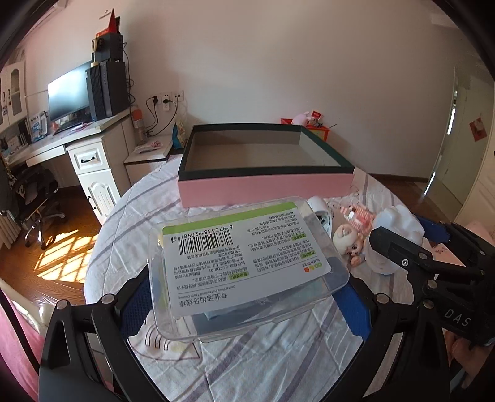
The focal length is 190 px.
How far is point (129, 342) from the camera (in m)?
0.12
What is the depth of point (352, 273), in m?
0.19
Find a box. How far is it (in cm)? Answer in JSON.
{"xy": [296, 168], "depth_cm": 26.1}
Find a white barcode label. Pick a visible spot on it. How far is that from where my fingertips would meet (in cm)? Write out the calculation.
Where the fingertips would meet: pixel (243, 253), depth: about 13.1 cm
White barcode label: pixel (198, 243), depth: about 8.3 cm
Ahead = object depth - fingertip depth = 8.3 - 13.1 = -4.8 cm
Right of the fingertips: about -2.0 cm
Down from the fingertips: about -1.7 cm
Distance = sqrt(ahead^2 + right^2 + down^2) = sqrt((-4.8)^2 + (-2.0)^2 + (-1.7)^2) = 5.5 cm
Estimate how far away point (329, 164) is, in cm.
34.7
